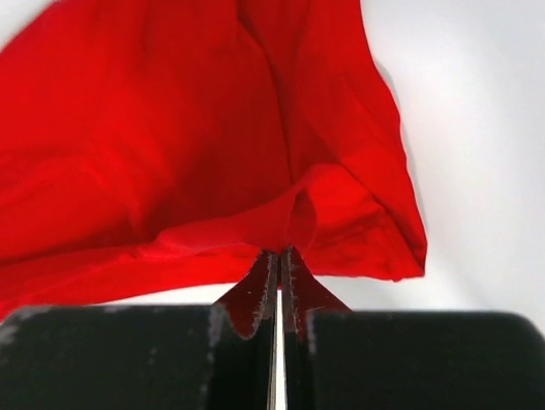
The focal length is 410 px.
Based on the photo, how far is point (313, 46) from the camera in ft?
0.813

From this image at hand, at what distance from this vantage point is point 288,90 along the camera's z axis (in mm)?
271

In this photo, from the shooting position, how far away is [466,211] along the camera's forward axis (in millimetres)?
315

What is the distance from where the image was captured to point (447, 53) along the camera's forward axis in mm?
254

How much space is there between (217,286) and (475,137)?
0.870 ft

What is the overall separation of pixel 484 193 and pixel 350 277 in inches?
4.72

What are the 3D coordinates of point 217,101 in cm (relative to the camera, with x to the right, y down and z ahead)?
(-3.9, -7.2, 29.4)

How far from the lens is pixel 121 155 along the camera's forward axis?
330mm

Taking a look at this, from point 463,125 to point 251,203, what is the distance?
159 millimetres

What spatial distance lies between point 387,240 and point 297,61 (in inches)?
5.81

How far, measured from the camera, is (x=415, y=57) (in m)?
0.261

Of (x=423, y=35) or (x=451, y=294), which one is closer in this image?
(x=423, y=35)

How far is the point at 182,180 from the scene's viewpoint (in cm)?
33.3

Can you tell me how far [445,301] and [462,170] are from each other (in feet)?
0.439

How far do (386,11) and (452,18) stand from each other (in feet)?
0.128

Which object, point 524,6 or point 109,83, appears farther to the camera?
point 109,83

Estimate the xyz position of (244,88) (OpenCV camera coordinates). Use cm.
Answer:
(-2.0, -8.0, 28.6)

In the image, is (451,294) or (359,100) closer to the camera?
(359,100)

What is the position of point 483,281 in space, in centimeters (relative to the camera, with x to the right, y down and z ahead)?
(17.6, 6.4, 34.9)

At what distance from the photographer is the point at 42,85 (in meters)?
0.313

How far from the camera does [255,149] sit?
0.992 ft
